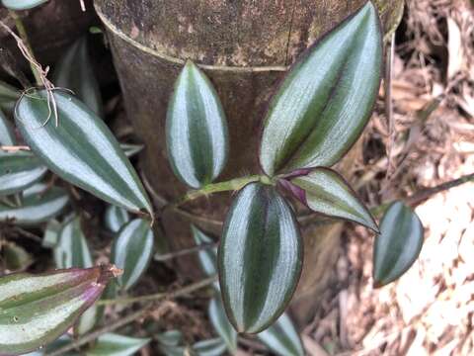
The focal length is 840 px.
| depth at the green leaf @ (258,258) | 28.8 cm |
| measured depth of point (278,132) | 28.9 cm |
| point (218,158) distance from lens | 31.7 cm |
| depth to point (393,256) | 35.9 cm |
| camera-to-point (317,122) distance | 28.7 cm |
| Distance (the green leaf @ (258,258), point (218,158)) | 4.7 cm |
